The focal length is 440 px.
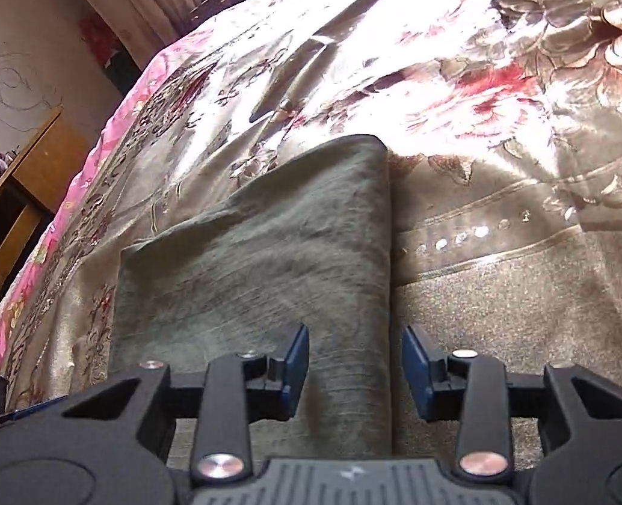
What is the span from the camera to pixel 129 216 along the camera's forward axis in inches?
18.79

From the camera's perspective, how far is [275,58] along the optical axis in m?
0.54

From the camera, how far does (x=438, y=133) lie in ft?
0.79

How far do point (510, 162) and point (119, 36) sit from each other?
2.40 metres

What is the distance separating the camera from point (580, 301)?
135 millimetres

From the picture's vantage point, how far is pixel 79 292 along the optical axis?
41.9 cm

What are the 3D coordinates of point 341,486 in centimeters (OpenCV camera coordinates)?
(0.4, 3.1, 5.5)

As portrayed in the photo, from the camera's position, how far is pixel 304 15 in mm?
613

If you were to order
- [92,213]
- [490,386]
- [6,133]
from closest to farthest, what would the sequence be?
[490,386], [92,213], [6,133]

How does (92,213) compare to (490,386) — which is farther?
(92,213)

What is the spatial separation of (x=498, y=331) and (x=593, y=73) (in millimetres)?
159

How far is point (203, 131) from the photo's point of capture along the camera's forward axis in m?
0.51

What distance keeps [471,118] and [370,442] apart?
181mm

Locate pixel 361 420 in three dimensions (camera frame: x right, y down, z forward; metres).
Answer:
(0.017, 0.058, 0.147)

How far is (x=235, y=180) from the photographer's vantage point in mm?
384

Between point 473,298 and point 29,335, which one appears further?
point 29,335

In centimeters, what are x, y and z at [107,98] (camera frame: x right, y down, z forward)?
(-114.6, -83.6, 221.7)

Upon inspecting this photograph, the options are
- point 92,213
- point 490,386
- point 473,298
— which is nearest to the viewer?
point 490,386

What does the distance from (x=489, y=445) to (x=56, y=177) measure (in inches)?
60.85

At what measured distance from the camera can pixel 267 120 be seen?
43.2 centimetres

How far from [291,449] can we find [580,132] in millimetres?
187

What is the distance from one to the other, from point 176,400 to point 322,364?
0.289 feet
